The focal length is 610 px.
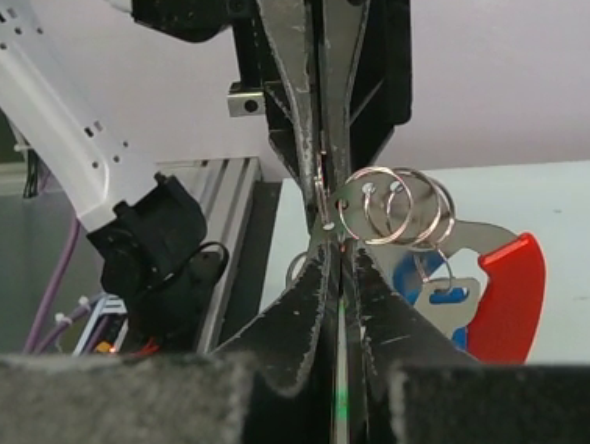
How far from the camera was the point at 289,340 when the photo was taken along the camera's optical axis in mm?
87

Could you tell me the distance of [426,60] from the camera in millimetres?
732

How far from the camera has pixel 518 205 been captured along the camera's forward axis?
26.94 inches

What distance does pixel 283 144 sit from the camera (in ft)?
0.798

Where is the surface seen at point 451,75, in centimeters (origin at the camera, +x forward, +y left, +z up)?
(74.1, -19.6, 18.3)

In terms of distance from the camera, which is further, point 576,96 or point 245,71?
point 576,96

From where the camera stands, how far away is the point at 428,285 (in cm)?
19.2

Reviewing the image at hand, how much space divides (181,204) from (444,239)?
38.3cm

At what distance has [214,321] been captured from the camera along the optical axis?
1.970 ft

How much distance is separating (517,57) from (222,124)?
0.387 m

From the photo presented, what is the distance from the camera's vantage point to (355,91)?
21.6 centimetres

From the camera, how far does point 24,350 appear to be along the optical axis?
0.597 metres

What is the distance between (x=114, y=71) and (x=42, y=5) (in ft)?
0.359

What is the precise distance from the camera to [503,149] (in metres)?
0.794

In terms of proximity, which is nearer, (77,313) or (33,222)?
(77,313)

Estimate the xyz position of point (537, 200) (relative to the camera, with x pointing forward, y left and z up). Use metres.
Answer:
(0.685, -0.281, 0.024)

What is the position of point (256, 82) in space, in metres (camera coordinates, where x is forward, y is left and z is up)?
(0.261, 0.016, 0.060)

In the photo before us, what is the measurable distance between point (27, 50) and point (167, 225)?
0.565ft

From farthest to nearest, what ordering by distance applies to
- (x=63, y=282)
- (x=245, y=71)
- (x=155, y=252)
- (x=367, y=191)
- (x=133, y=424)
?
(x=63, y=282), (x=155, y=252), (x=245, y=71), (x=367, y=191), (x=133, y=424)

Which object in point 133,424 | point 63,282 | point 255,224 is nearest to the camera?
point 133,424

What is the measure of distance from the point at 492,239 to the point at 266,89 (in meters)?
0.108

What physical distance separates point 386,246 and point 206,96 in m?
0.648

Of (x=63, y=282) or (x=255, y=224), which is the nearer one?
(x=63, y=282)
